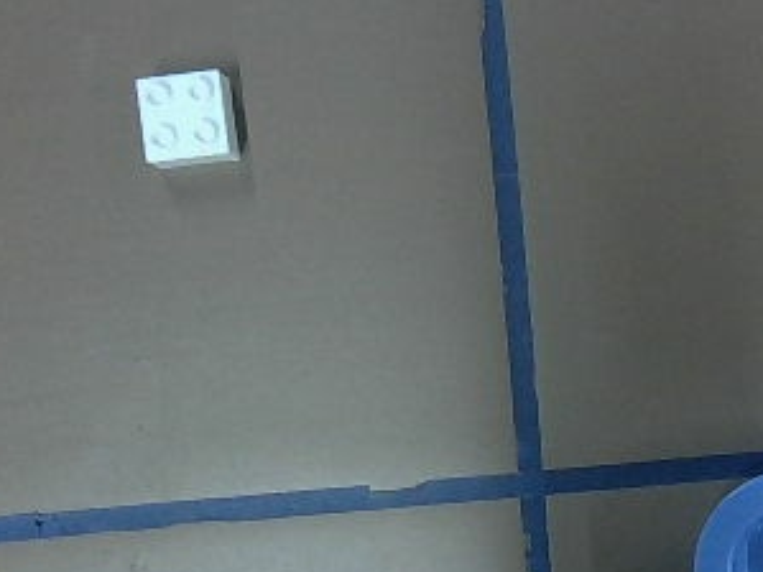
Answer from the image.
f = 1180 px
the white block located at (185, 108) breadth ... 4 cm
